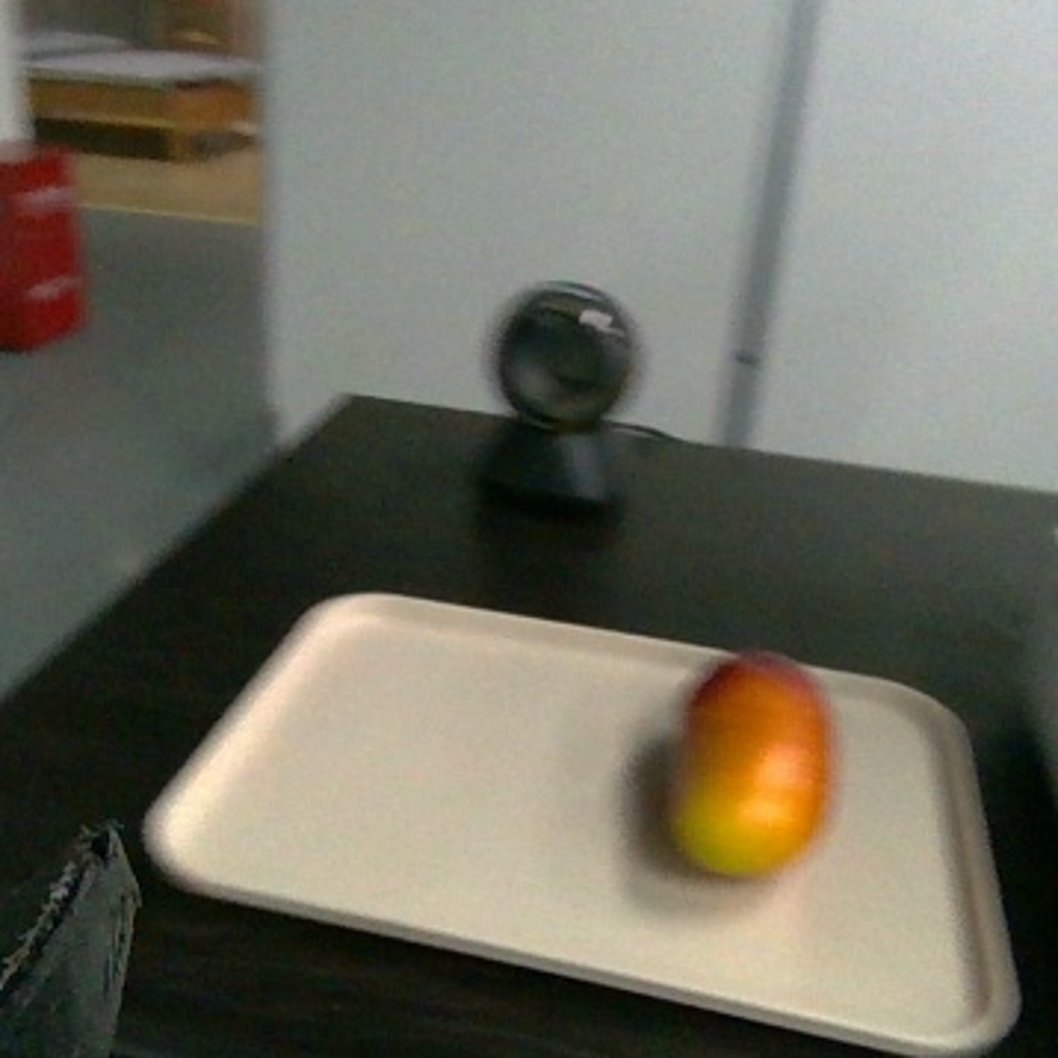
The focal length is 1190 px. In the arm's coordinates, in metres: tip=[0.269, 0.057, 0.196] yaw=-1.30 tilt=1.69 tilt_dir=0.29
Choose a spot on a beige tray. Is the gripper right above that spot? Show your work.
Beige tray: pixel (432, 772)
Where the gripper would land: below the picture
Gap right in the picture: about -0.019 m
Gap up in the picture: about 0.336 m
Picture right, in the arm's axes = (cos(yaw), sin(yaw)) = (cos(-1.30), sin(-1.30)) = (0.267, -0.964)
Picture up, in the arm's axes = (-sin(yaw), cos(yaw)) = (0.964, 0.267)
Move = gap right * picture right + gap up * picture up = -0.019 * (0.267, -0.964) + 0.336 * (0.964, 0.267) = (0.319, 0.108) m
Target = tip + move = (0.269, 0.057) + (0.319, 0.108) = (0.588, 0.165) m
Length of the move = sqrt(0.319^2 + 0.108^2) = 0.337 m
Lined up (within 0.02 m)? 0.337 >= 0.02, so no
